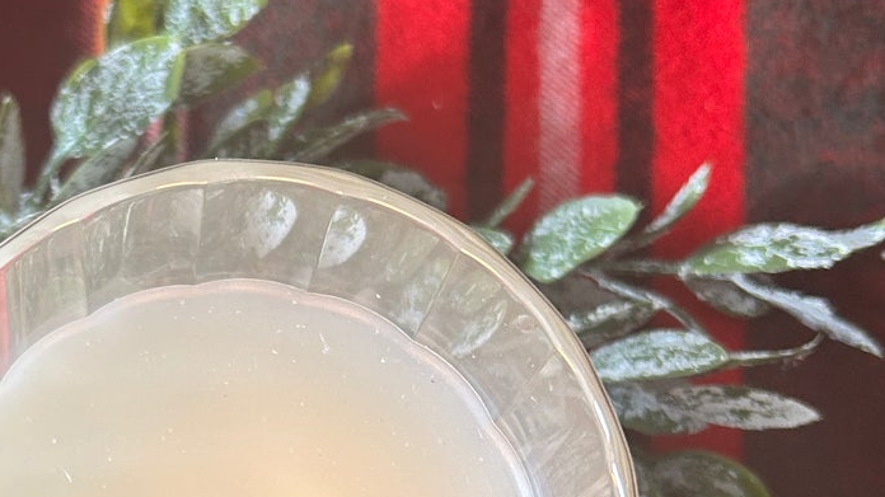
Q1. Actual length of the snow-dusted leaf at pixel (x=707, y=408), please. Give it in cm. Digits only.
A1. 3.0

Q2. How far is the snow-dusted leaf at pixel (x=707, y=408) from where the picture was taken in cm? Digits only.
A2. 35.7

